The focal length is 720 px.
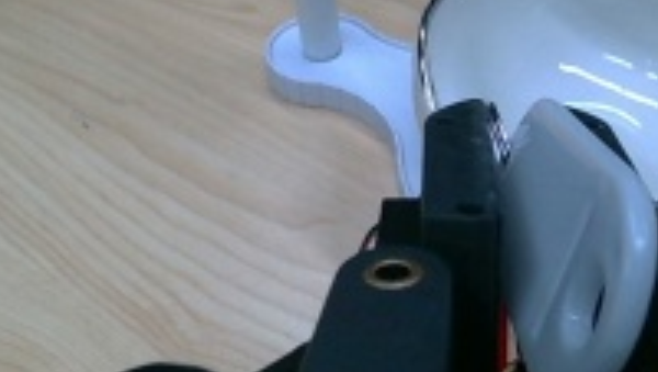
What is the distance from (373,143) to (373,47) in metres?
0.06

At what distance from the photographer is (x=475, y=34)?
0.27 meters

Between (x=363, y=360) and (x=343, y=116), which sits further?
(x=343, y=116)

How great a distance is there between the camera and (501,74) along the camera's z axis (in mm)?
272

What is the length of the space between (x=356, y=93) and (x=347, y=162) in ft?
0.12

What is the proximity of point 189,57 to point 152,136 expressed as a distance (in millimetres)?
58

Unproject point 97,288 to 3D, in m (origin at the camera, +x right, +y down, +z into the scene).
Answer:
(-0.091, 0.040, 0.312)

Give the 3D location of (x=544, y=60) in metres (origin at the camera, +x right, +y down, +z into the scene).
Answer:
(0.085, -0.049, 0.271)

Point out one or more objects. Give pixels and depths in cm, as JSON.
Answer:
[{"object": "bowl", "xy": [613, 47], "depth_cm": 26.5}, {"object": "white key fob", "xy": [574, 245], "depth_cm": 7.8}]

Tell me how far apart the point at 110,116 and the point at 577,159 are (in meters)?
0.33

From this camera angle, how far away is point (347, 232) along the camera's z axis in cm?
31.2

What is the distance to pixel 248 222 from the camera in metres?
0.32

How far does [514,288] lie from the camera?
0.09 metres

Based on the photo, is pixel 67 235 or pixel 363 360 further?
pixel 67 235

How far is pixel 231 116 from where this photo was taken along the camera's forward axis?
0.37 m

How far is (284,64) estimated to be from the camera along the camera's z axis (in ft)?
1.20

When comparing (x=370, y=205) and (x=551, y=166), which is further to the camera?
(x=370, y=205)

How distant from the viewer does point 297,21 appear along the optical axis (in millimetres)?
357
